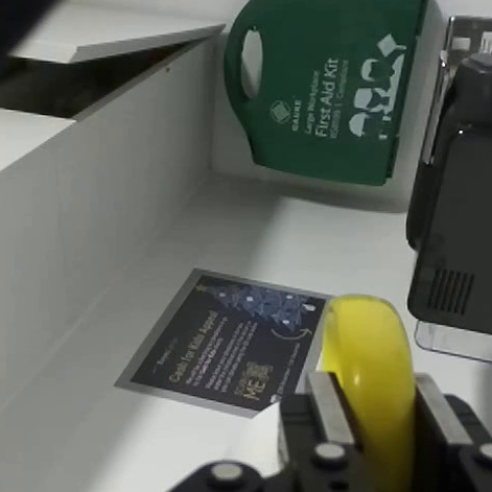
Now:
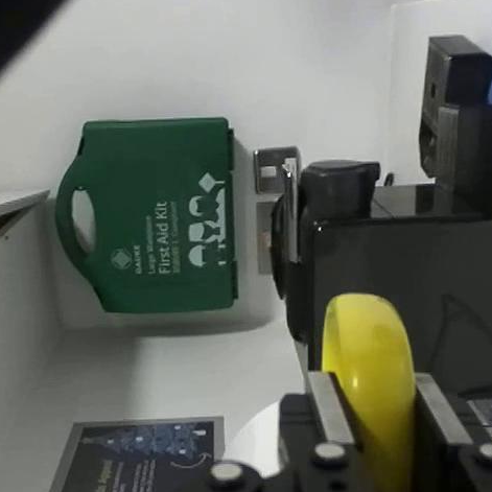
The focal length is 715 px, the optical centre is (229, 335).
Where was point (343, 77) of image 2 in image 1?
out of view
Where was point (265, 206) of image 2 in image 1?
[447, 82]
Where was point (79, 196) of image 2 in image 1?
[252, 37]
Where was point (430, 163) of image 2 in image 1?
out of view
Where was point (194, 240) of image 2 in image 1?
[359, 107]
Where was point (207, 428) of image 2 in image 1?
[317, 305]
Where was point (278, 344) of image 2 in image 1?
hidden
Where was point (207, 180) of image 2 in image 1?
[387, 42]
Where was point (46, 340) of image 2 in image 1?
[191, 179]
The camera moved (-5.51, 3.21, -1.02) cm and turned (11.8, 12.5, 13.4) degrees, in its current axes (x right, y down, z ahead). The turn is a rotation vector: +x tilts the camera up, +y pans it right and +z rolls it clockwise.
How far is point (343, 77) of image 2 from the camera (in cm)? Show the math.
In image 1: out of view, so can't triangulate
Estimated depth ≈ 128.1 cm
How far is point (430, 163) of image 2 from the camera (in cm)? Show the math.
In image 1: out of view, so can't triangulate
Estimated depth ≈ 88.9 cm
